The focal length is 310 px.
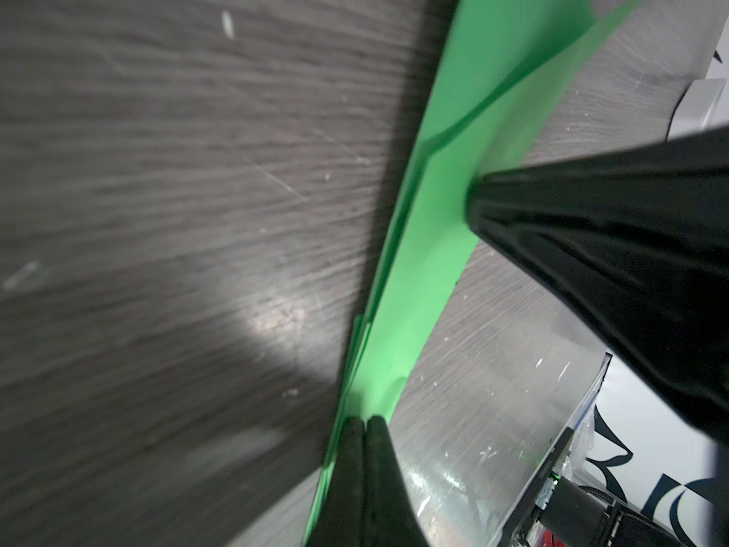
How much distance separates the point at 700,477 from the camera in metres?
0.546

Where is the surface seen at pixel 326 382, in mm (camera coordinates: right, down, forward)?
(-10, 28, 85)

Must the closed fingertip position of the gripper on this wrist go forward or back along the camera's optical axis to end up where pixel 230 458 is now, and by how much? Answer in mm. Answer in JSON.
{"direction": "back", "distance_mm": 25}

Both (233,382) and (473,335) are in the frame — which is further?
(473,335)

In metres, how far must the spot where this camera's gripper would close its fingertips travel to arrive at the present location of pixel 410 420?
0.036

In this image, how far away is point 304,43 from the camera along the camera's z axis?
52 mm

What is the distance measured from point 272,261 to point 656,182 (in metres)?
0.079

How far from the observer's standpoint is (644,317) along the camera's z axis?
81 millimetres

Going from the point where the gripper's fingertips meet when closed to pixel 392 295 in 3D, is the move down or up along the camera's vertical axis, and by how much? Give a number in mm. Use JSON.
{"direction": "up", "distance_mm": 42}

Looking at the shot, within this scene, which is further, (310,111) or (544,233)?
(544,233)

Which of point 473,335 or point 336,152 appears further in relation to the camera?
point 473,335

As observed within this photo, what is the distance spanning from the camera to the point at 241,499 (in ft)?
0.254

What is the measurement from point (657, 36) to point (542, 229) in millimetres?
223

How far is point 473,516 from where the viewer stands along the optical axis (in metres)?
0.247

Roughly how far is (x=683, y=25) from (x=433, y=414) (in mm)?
336

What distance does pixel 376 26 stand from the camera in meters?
0.059

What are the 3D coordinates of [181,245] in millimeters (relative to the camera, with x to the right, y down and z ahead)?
(-30, -4, 50)

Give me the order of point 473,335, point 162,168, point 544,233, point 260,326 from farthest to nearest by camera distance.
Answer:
point 473,335 > point 544,233 > point 260,326 > point 162,168

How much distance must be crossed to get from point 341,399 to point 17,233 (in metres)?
0.075

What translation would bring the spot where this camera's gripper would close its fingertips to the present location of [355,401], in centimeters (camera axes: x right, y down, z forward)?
(-0.1, -1.2, -0.4)

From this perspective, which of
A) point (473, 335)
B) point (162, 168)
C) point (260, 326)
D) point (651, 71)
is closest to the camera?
point (162, 168)

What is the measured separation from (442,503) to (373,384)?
0.447 ft

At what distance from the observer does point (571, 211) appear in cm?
6.9

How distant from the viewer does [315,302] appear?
7.3 cm

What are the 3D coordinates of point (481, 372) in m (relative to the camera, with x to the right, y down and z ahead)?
(0.060, 0.047, 0.160)

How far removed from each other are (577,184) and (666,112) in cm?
34.4

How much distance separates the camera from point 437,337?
0.386 feet
